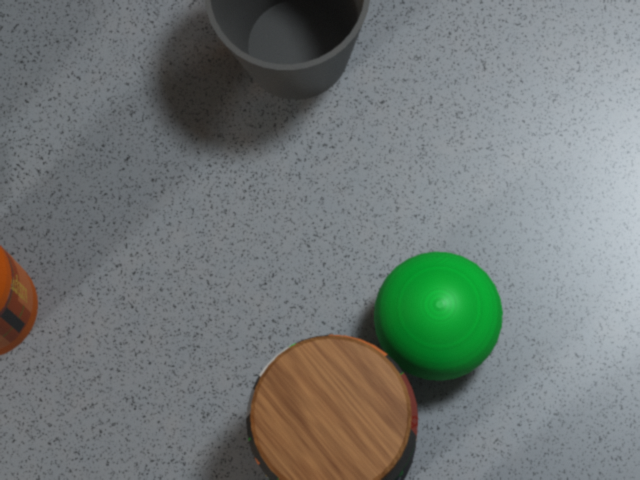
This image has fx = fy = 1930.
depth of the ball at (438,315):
38.1 in
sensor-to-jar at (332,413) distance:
36.3 in
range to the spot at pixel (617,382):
40.3 in
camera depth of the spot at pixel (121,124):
41.9 in
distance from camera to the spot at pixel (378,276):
41.0 in
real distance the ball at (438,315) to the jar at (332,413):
3.3 in
